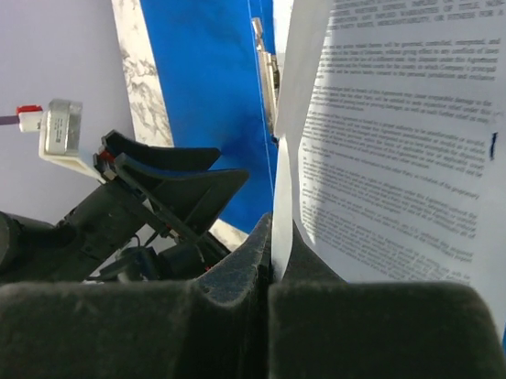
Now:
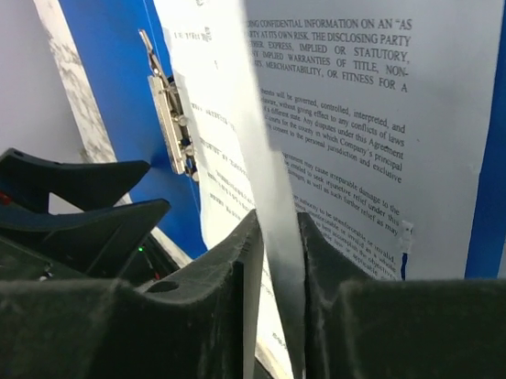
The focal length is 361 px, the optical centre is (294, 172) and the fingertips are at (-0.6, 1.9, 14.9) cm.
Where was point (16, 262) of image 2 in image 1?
[123, 213]
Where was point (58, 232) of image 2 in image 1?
[168, 181]
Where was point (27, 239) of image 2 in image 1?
[147, 183]
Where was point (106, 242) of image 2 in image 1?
[200, 199]
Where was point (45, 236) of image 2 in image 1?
[159, 183]
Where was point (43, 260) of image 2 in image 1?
[155, 204]
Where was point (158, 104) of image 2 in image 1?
[263, 75]
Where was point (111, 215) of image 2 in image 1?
[207, 175]
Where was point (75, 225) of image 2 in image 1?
[181, 178]
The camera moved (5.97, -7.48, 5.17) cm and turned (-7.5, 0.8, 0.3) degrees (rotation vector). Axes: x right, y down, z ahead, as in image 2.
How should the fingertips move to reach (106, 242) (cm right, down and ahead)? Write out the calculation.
Same point in image 1: (200, 199)
Lens distortion: small
Corrected for the turn = (200, 199) rotated by (7.5, -0.8, -0.3) degrees = (195, 152)
Disparity in y = 152 − 242 = -90 px
Pixels from centre = 152 − 172 = -20 px
Depth = (focal length × move down − pixels from centre × move ahead) / disparity = (361 × (-7.48) − (-20) × 5.17) / (-90) = (-2700.28 − (-103.4)) / (-90) = -2596.88 / (-90) = 28.9 cm
Right of the camera = (x − centre x) × depth / focal length = (106 − 294) × 28.9 / 361 = -15.1 cm
Down from the camera = (y − centre y) × depth / focal length = (242 − 172) × 28.9 / 361 = 5.6 cm
From the fingertips = (right, down, depth) − fingertips = (-15.1, 5.6, 28.9) − (-0.6, 1.9, 14.9) = (-14.5, 3.7, 14.0) cm
Would the fingertips close on that exact spot? no
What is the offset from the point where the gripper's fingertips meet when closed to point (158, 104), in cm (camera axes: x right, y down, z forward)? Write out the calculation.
Same point in image 1: (263, 75)
Lens distortion: small
Corrected for the turn = (263, 75) rotated by (7.5, -0.8, -0.3) degrees = (256, 22)
Disparity in x = 256 − 158 = 98 px
Pixels from centre = 256 − 294 = -38 px
Depth = (focal length × move right − pixels from centre × move ahead) / disparity = (361 × 5.97 − (-38) × 5.17) / 98 = (2155.17 − (-196.46)) / 98 = 2351.63 / 98 = 24.0 cm
Right of the camera = (x − centre x) × depth / focal length = (158 − 294) × 24.0 / 361 = -9.0 cm
Down from the camera = (y − centre y) × depth / focal length = (104 − 172) × 24.0 / 361 = -4.5 cm
From the fingertips = (right, down, depth) − fingertips = (-9.0, -4.5, 24.0) − (-0.6, 1.9, 14.9) = (-8.4, -6.4, 9.1) cm
Would the fingertips close on that exact spot? no
